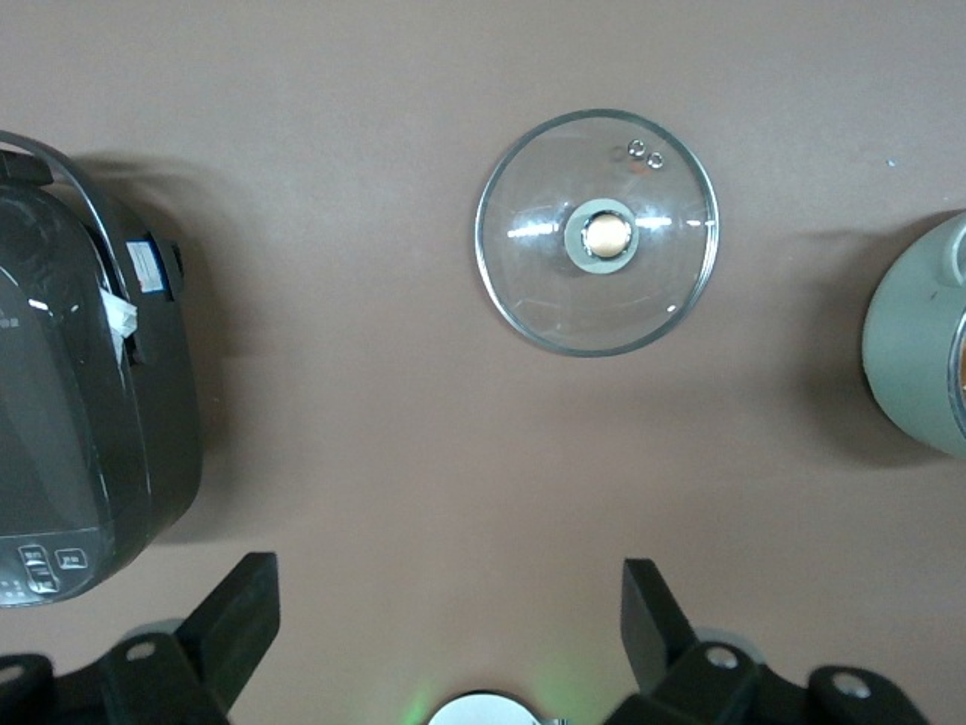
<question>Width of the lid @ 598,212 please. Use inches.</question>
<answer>9.5 inches.</answer>
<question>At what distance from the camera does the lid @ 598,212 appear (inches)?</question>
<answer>21.0 inches.</answer>
